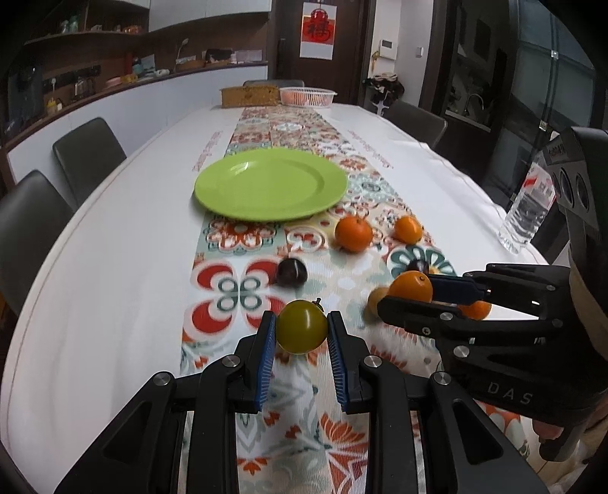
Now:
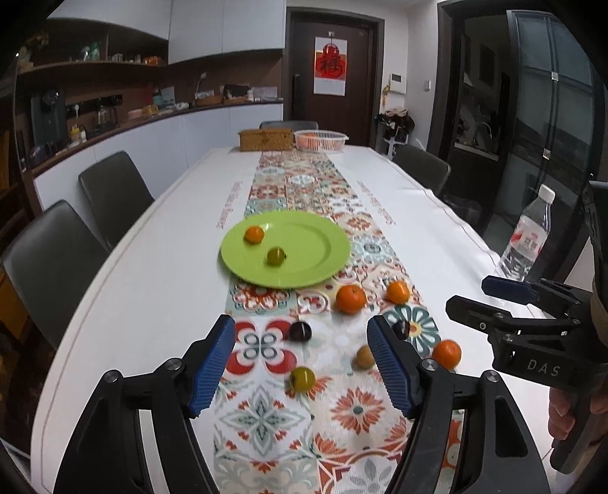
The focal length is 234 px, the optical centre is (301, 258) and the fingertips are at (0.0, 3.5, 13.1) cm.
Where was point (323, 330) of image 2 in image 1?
[321, 271]
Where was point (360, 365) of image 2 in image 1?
[373, 314]
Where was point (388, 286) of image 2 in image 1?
[395, 223]
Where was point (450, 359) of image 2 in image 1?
[476, 312]
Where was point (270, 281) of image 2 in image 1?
[252, 213]
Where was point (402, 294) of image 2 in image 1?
[414, 231]
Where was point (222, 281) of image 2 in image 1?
[195, 220]
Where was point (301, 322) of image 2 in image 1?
[293, 258]
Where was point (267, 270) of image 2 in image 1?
[248, 204]
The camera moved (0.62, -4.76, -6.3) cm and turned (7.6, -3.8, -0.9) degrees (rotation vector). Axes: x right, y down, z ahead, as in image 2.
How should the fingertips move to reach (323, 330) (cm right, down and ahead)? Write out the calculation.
Same point in image 1: (321, 271)
Lens distortion: too large to triangulate
Depth by eye ≈ 28.2 cm
Right of the camera ≈ 2.7 cm
Down from the camera ≈ 9.1 cm
Offset = (right, down, depth) - fingertips = (2.7, 9.1, 28.2) - (0.0, 3.5, 13.1) = (2.7, 5.6, 15.1) cm
Between the fingers? no
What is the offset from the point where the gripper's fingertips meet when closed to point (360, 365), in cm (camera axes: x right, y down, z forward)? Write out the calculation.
Same point in image 1: (373, 314)
Lens distortion: too large to triangulate
Depth by eye ≈ 23.5 cm
Right of the camera ≈ 6.5 cm
Down from the camera ≈ 11.9 cm
Offset = (right, down, depth) - fingertips = (6.5, 11.9, 23.5) - (0.0, 3.5, 13.1) = (6.5, 8.4, 10.4) cm
Between the fingers? no
